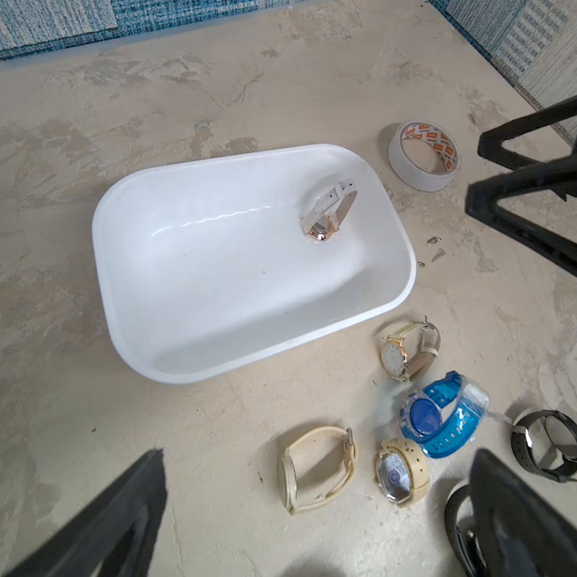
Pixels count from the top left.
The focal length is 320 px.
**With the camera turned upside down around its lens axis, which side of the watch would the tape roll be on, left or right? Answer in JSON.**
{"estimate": "left"}

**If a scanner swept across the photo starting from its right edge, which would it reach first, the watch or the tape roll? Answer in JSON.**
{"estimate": "the tape roll"}

